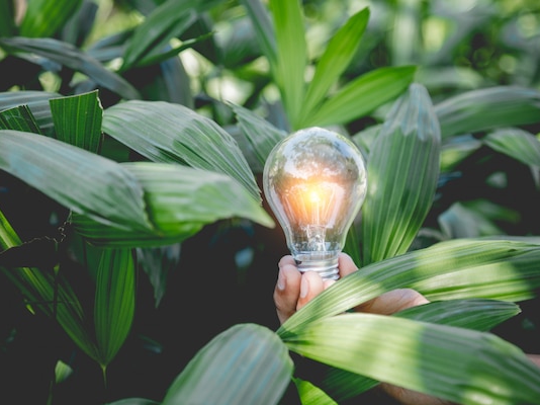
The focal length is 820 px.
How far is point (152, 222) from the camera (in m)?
0.376
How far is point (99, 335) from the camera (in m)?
0.492
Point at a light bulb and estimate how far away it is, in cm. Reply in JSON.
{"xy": [316, 194], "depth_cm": 49.7}
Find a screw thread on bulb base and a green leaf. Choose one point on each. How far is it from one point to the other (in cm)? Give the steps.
Screw thread on bulb base: at (321, 267), depth ≈ 47.9 cm
Green leaf: at (446, 274), depth ≈ 46.2 cm
Gap in the image plane ≈ 6.9 cm
Depth gap = 47.9 - 46.2 = 1.7 cm
Distance = sqrt(gap in the image plane^2 + depth gap^2) = sqrt(6.9^2 + 1.7^2) = 7.1 cm
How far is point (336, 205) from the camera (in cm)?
50.0
